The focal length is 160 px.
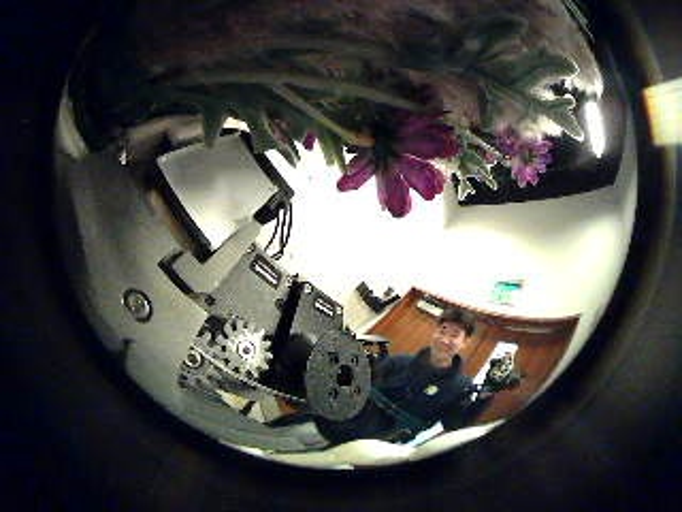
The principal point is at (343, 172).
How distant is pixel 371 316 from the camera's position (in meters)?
1.184

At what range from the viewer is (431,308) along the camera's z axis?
0.995 m
